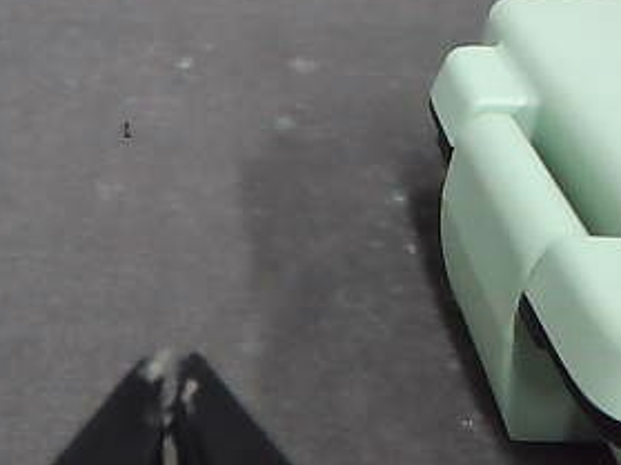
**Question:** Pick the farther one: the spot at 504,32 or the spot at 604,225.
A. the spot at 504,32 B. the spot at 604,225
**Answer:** A.

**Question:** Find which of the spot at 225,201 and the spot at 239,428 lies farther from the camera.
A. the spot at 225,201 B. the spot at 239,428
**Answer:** A.

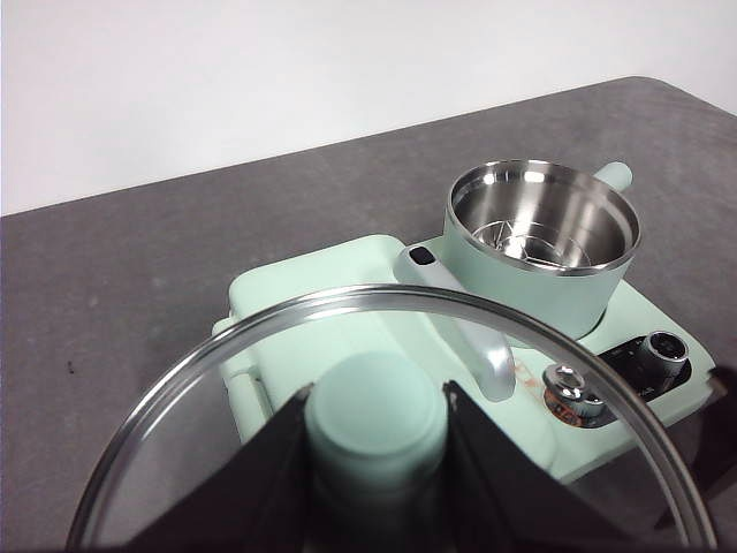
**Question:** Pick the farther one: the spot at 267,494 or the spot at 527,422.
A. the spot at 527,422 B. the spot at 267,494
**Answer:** A.

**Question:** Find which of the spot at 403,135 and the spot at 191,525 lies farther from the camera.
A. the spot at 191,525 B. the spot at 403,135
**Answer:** B.

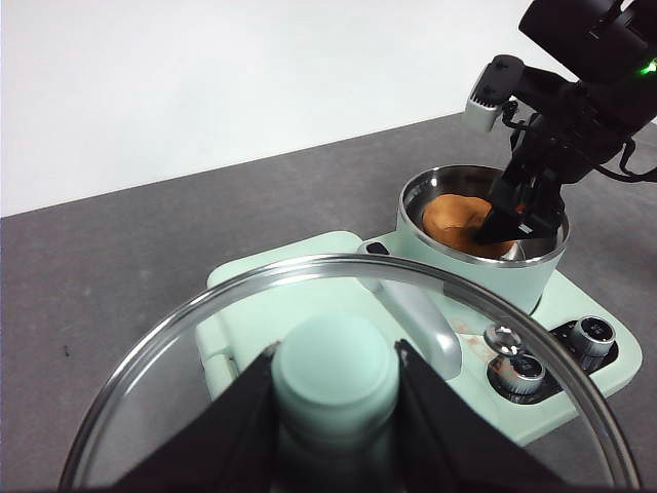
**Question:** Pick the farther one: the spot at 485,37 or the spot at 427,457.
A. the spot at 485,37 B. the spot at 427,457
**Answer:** A.

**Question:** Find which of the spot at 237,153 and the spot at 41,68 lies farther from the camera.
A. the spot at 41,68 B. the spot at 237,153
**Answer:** B.

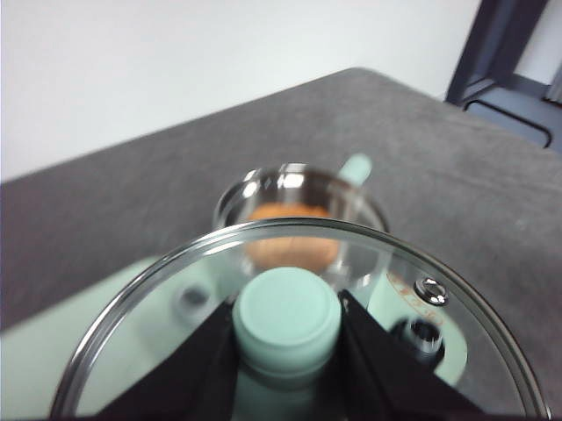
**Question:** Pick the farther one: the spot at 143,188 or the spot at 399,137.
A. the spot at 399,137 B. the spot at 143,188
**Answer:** A.

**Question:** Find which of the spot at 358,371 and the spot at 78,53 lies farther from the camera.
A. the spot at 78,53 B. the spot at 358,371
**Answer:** A.

